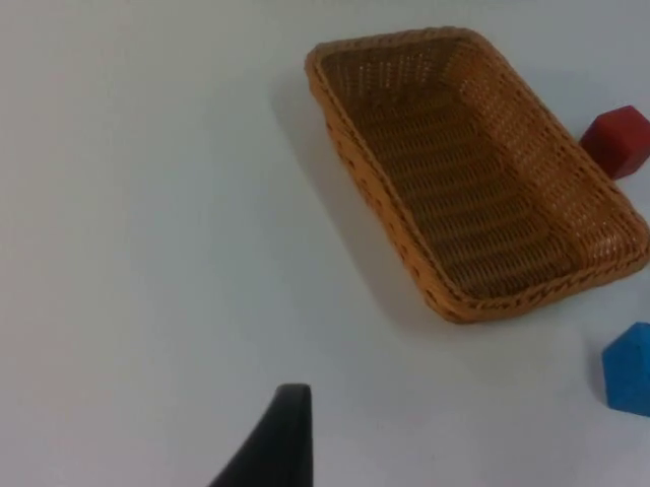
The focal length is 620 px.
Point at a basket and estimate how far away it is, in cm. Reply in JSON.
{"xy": [335, 122], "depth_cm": 50.2}
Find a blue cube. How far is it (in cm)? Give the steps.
Location: (630, 368)
Edge pixels: (625, 331), (625, 412)
Span in pixels = 412 - 331 = 81 px
True span ~ 5.9 cm
Depth = focal length * true span / span in pixels = 620 * 5.9 / 81 = 45.2 cm
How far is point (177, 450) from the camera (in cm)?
39.0
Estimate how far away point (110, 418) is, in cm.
39.5
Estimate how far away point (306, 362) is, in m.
0.441
